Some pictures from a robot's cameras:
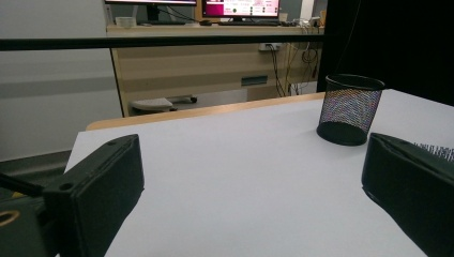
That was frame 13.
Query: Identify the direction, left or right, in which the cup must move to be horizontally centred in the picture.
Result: left
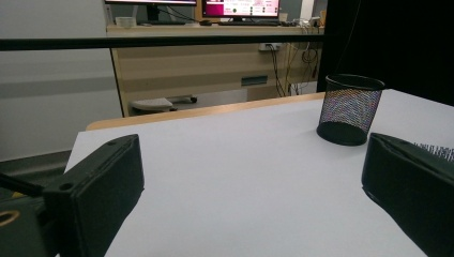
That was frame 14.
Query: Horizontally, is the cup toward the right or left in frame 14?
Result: right
